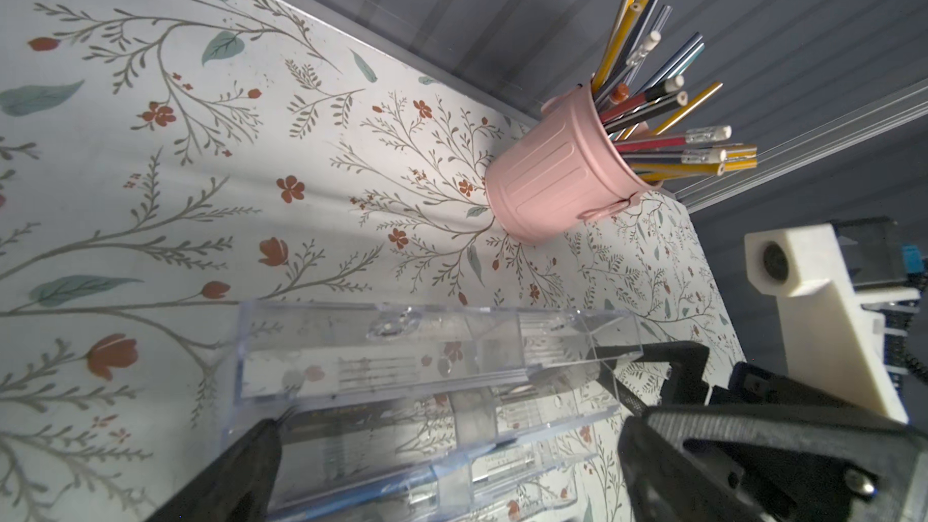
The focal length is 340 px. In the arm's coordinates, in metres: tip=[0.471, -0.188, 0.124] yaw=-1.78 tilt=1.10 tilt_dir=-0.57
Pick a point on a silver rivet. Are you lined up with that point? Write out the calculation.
Silver rivet: pixel (852, 477)
Where the gripper would land if it went straight down: (319, 446)
Error right in the image ≈ 0.133 m
Error up in the image ≈ -0.012 m
Image right, in the arm's axes = (cos(yaw), sin(yaw)) = (cos(-1.78), sin(-1.78)) = (-0.208, -0.978)
Image up, in the arm's axes = (-sin(yaw), cos(yaw)) = (0.978, -0.208)
Move = error right * image right + error up * image up = 0.133 * (-0.208, -0.978) + (-0.012) * (0.978, -0.208) = (-0.039, -0.128) m
Goal = tip + move = (0.471, -0.188) + (-0.039, -0.128) = (0.432, -0.316) m
Length of the move = sqrt((-0.039)^2 + (-0.128)^2) = 0.134 m
Lined up (within 0.02 m)? 0.134 >= 0.02, so no
